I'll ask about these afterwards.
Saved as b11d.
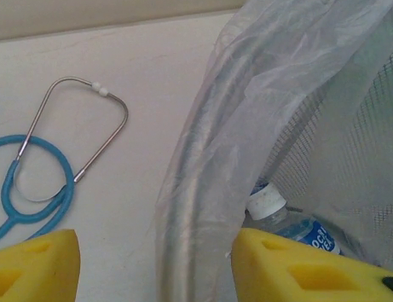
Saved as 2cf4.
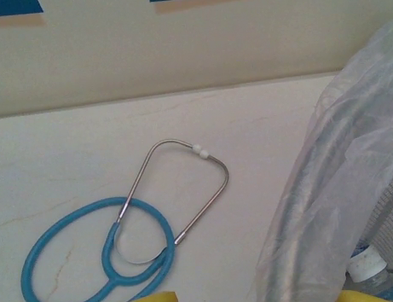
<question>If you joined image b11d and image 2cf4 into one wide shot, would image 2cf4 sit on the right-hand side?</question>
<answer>No</answer>
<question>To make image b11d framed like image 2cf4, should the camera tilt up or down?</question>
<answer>Up</answer>
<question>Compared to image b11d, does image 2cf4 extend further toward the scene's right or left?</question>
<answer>Left</answer>
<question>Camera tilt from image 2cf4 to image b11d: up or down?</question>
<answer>Down</answer>
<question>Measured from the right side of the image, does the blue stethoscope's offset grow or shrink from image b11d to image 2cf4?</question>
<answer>Shrink</answer>
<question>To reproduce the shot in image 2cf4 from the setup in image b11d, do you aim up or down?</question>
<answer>Up</answer>
